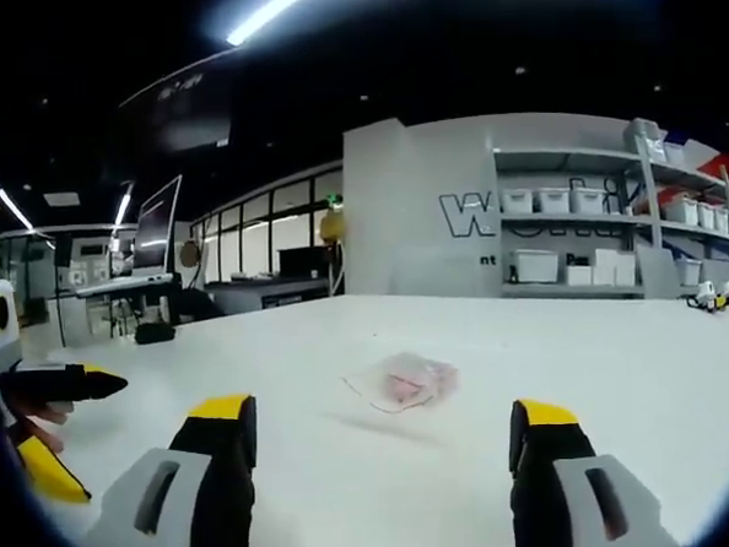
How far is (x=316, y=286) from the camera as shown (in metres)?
2.714

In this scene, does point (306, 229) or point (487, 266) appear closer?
point (487, 266)

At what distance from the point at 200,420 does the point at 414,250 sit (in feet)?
9.040

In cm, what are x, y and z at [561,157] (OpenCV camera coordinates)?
(170.1, -104.7, 162.6)

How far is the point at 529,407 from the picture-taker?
0.081 metres

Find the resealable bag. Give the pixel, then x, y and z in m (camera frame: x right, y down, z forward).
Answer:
(399, 382), at (0.039, 0.123, 0.275)

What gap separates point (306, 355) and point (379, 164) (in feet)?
9.190

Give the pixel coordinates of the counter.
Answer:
(655, 371)

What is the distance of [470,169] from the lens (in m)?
2.441

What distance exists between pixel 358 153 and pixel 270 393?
309.6cm

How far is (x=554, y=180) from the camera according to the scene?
2.012 m

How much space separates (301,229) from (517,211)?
321.1 centimetres

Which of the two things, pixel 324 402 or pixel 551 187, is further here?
pixel 551 187

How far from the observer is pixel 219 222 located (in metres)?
4.870

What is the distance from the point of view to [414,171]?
8.879 ft

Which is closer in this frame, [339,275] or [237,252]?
[339,275]

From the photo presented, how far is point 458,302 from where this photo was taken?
829mm

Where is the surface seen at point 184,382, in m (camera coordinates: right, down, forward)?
(-0.230, 0.133, 0.250)

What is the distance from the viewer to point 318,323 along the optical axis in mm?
607
